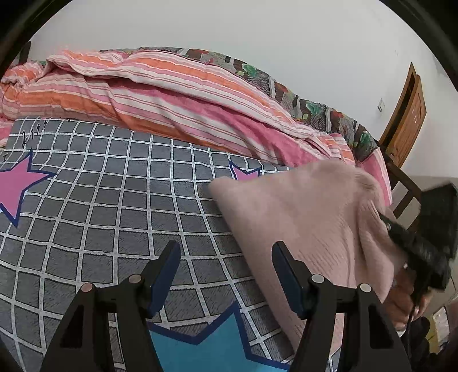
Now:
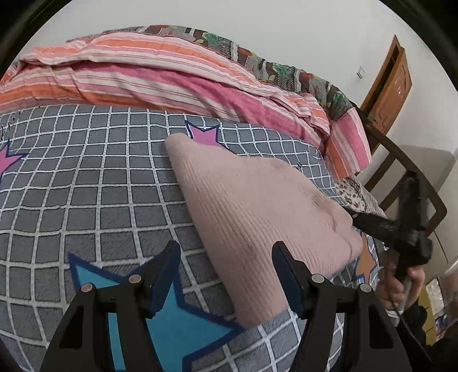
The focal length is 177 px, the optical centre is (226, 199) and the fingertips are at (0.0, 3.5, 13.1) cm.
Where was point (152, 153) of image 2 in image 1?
[199, 195]
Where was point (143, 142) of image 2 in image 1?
[188, 181]
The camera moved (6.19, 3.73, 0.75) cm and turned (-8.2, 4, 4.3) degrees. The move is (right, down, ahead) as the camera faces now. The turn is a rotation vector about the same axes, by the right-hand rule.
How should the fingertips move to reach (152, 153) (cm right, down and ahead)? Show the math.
Match in image 1: (199, 195)
Lens distortion: too large to triangulate
Depth by eye: about 28.9 cm
Right of the camera: about -13.1 cm
Down from the camera: about -8.3 cm
From the fingertips = (right, down, depth) - fingertips = (-13.1, -8.3, 28.9) - (0.0, 3.5, 13.1) = (-13.1, -11.8, 15.8) cm
Between the fingers? no
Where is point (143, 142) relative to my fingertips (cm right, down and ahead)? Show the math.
Match in image 1: (188, 181)
Lens distortion: too large to triangulate
Depth by eye: about 29.1 cm
Right of the camera: about -15.4 cm
Down from the camera: about -10.6 cm
From the fingertips = (right, down, depth) - fingertips = (-15.4, -10.6, 29.1) - (0.0, 3.5, 13.1) = (-15.4, -14.1, 16.0) cm
Between the fingers? no
